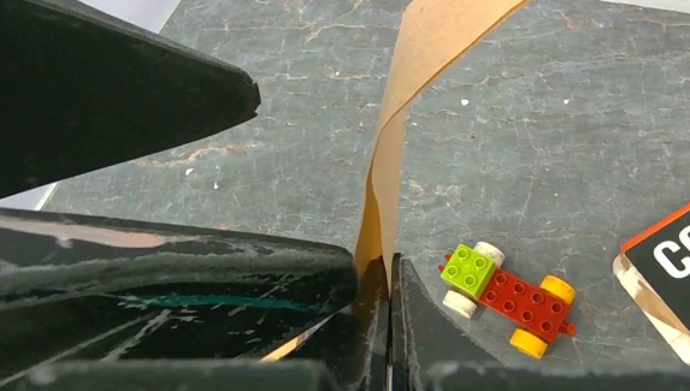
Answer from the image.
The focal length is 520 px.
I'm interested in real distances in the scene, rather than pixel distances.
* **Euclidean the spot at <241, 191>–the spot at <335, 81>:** 16 centimeters
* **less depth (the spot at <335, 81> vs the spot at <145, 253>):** the spot at <145, 253>
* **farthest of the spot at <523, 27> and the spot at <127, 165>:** the spot at <127, 165>
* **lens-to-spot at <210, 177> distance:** 61 centimeters
